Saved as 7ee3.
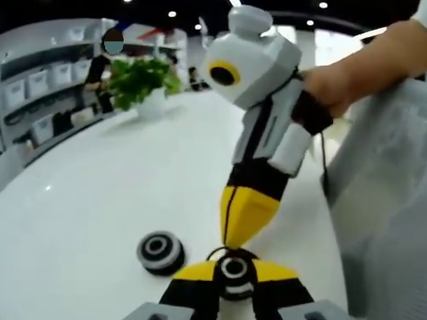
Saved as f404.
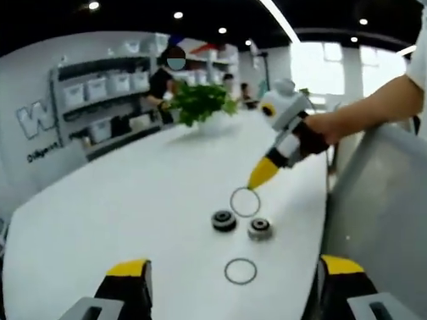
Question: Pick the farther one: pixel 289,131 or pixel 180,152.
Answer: pixel 180,152

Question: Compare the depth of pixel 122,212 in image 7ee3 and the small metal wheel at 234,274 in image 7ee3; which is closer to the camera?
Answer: the small metal wheel at 234,274 in image 7ee3

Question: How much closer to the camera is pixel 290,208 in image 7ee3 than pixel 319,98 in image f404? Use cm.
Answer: 393.2 cm

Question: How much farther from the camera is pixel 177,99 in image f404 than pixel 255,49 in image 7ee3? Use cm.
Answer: 79.6 cm

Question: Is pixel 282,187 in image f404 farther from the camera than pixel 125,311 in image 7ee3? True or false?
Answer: true

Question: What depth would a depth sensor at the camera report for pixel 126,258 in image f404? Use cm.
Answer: 24.7 cm

